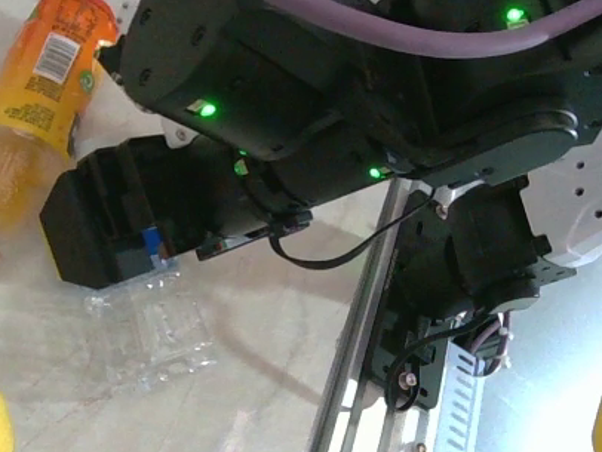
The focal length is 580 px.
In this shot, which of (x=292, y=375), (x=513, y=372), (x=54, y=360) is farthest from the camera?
(x=513, y=372)

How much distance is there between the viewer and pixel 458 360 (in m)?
0.515

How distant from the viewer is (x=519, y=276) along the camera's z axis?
399 mm

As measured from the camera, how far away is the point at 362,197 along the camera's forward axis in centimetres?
53.2

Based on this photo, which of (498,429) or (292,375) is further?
(498,429)

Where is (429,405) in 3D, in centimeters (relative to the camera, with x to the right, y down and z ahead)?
(10.1, 14.1, 46.7)

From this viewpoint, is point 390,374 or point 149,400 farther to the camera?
point 390,374

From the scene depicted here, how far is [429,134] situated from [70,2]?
0.278 meters

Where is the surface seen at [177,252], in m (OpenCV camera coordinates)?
(-0.058, 0.012, 0.274)

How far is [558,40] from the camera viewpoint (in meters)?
0.182

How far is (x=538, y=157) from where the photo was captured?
0.208 m

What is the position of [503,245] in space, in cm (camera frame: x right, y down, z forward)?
(13.8, 1.3, 39.8)

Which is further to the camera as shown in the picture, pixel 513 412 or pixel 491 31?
pixel 513 412

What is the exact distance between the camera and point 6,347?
33.3 centimetres

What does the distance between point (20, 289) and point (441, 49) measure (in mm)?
289

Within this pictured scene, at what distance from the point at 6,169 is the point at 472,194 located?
31.1cm

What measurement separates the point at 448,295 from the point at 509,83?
30.1 centimetres

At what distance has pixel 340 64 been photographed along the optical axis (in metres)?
0.190

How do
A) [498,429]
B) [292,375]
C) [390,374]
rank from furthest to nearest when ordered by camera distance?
[498,429], [390,374], [292,375]

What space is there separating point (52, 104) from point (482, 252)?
0.296 meters

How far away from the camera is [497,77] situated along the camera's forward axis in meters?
0.182

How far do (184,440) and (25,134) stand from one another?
207 mm

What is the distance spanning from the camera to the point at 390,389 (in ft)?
1.485
